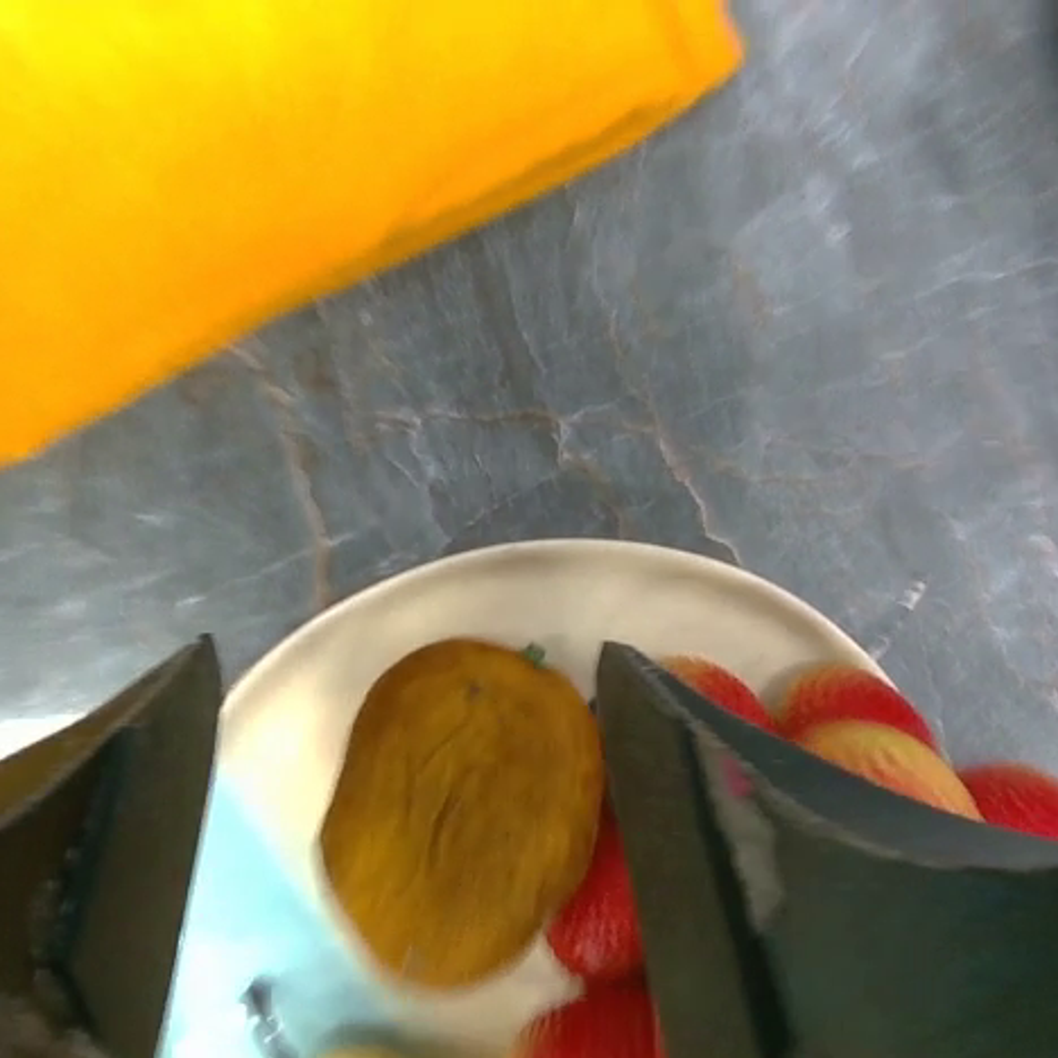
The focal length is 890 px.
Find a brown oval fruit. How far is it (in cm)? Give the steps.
Location: (457, 835)
Edge pixels: (412, 982), (514, 652)
Size in the image = √((514 − 412)² + (982 − 652)²) = 345 px
Actual size ≈ 6.5 cm
Distance = focal length × actual size ÷ size in the image = 890 × 6.5 ÷ 345 = 16.8 cm
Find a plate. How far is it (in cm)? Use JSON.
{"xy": [568, 597], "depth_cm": 20.4}
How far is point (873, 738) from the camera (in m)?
0.150
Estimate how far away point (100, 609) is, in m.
0.203
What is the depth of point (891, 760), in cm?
14.5
